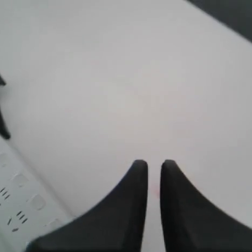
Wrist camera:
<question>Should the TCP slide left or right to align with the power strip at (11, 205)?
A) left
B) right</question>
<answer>A) left</answer>
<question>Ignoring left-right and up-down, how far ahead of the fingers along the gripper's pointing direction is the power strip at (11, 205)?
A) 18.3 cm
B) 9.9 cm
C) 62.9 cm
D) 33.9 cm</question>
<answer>A) 18.3 cm</answer>
